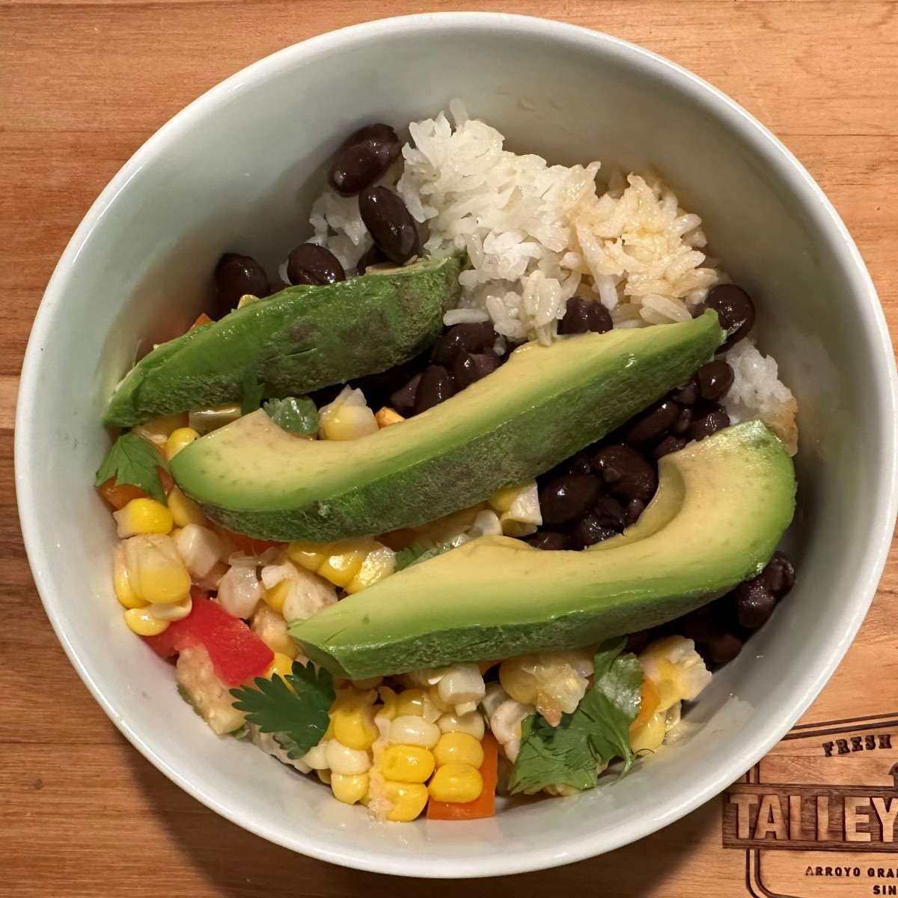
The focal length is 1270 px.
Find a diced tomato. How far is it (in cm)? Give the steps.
Location: (215, 641)
Opposite edges: (170, 624), (270, 663)
Apparent span = √((270 - 170)² + (663 - 624)²) = 107 px
Real span ≈ 1.9 cm
Distance = focal length × real span / apparent span = 1270 × 1.9 / 107 = 22.6 cm
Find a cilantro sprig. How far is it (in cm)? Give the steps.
Location: (584, 729)
Opposite edges: (513, 792), (639, 666)
Apparent span = √((639 - 513)² + (792 - 666)²) = 178 px
Real span ≈ 3.1 cm
Distance = focal length × real span / apparent span = 1270 × 3.1 / 178 = 22.1 cm
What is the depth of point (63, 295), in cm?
21.1
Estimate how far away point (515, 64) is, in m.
0.22
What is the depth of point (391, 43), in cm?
21.6
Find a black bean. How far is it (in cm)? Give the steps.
Location: (389, 223)
Opposite edges: (367, 188), (410, 257)
Apparent span = √((410 - 367)² + (257 - 188)²) = 81 px
Real span ≈ 1.5 cm
Distance = focal length × real span / apparent span = 1270 × 1.5 / 81 = 23.5 cm
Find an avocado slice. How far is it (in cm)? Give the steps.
Location: (441, 441)
Opposite edges: (207, 512), (719, 342)
Apparent span = √((719 - 207)² + (512 - 342)²) = 539 px
Real span ≈ 9.0 cm
Distance = focal length × real span / apparent span = 1270 × 9.0 / 539 = 21.2 cm
